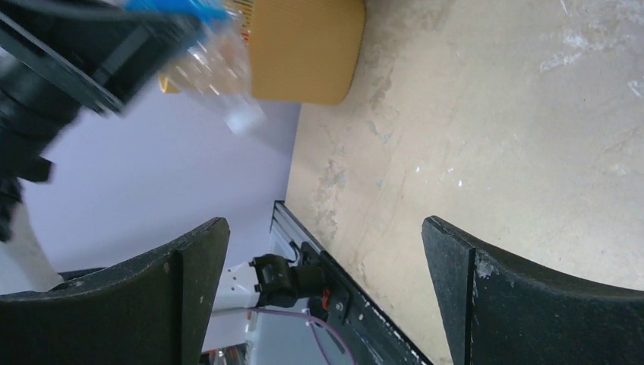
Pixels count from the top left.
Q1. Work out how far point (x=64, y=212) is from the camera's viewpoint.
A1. 25.9 inches

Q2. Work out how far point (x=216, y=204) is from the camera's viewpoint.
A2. 31.9 inches

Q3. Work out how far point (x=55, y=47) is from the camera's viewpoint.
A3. 8.1 inches

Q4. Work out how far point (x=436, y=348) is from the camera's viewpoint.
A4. 16.4 inches

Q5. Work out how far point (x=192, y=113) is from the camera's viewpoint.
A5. 27.9 inches

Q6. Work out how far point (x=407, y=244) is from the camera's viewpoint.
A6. 18.3 inches

